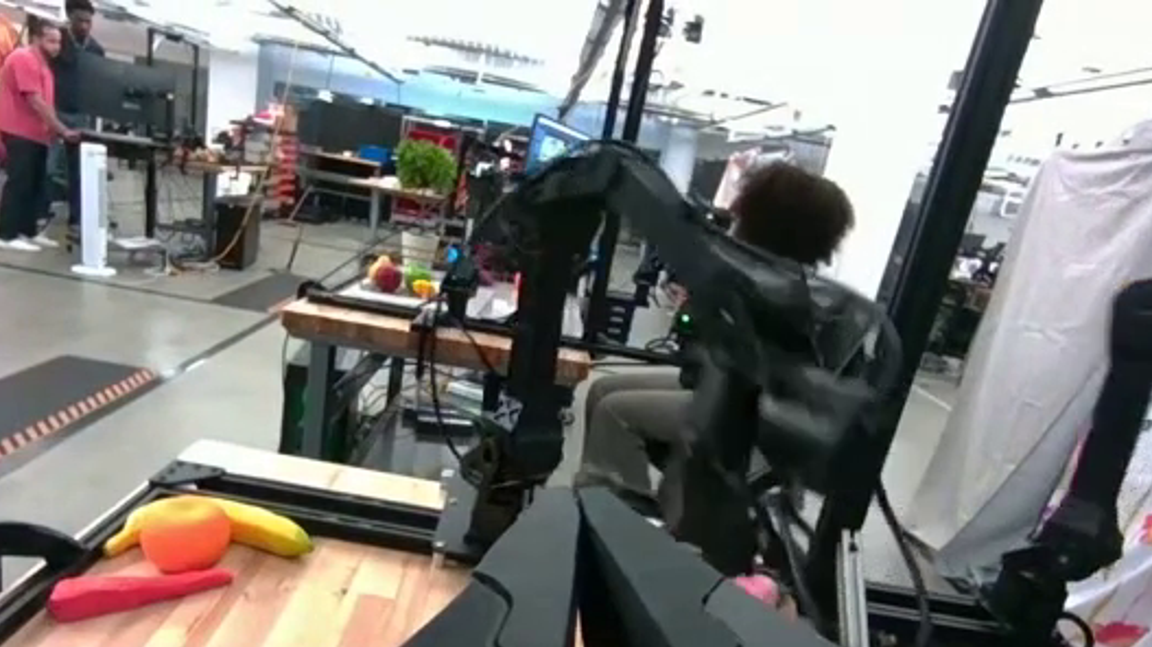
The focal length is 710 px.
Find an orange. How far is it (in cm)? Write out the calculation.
Position in the image: (184, 536)
Edge pixels: (180, 499), (190, 568)
Size in pixels = sqrt((190 - 180)^2 + (568 - 499)^2) = 70 px
Physical size ≈ 6.5 cm
Depth = focal length * physical size / size in pixels = 710 * 6.5 / 70 = 65.9 cm
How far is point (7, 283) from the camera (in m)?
4.212
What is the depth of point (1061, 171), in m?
2.718
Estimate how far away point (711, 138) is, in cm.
493.1
